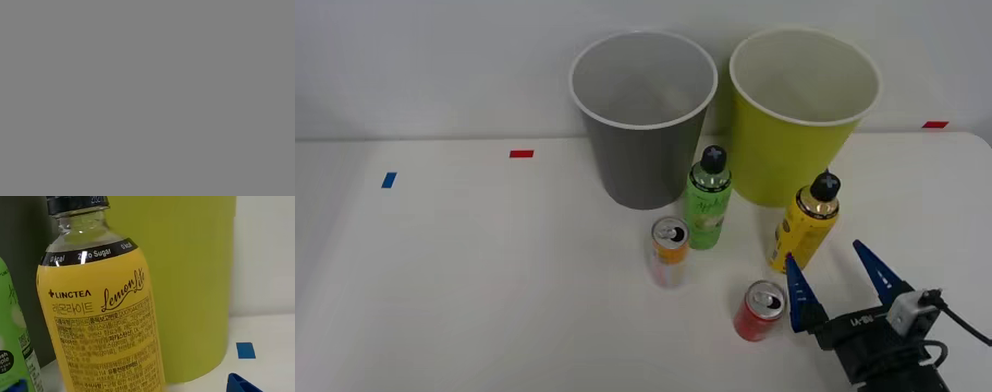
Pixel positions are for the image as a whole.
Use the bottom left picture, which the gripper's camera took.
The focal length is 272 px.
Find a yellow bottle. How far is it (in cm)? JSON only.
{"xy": [105, 346], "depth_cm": 13.4}
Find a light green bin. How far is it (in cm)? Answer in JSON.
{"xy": [184, 250], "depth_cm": 23.5}
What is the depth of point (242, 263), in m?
0.396
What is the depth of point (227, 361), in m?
0.314
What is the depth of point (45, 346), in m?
0.355
